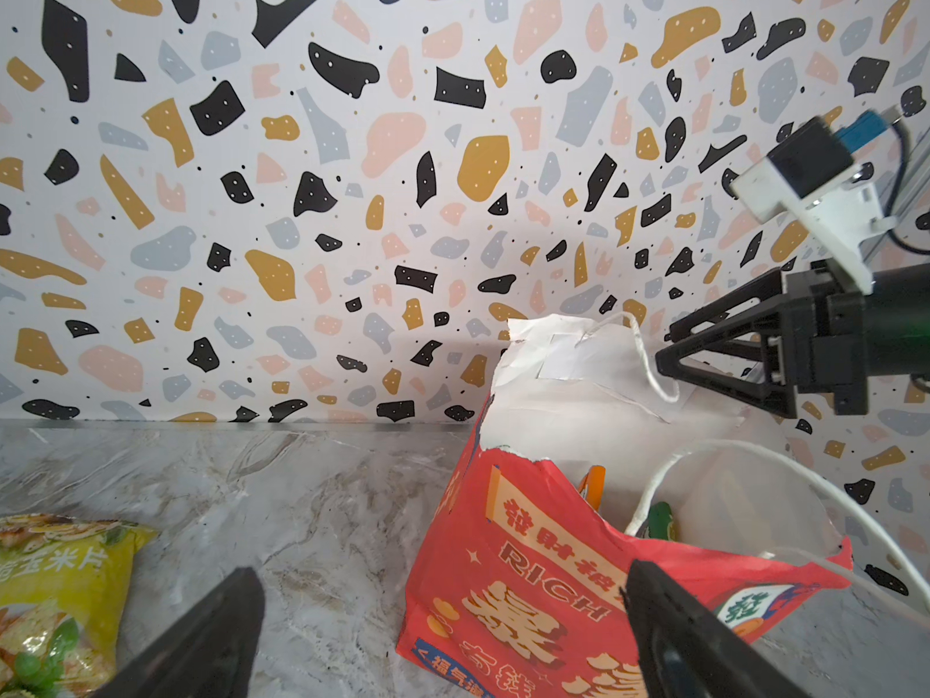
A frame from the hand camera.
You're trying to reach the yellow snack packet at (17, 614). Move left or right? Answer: Left!
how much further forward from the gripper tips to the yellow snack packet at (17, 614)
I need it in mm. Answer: I'd say 97 mm.
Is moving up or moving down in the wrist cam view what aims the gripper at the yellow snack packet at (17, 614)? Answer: Needs to go down.
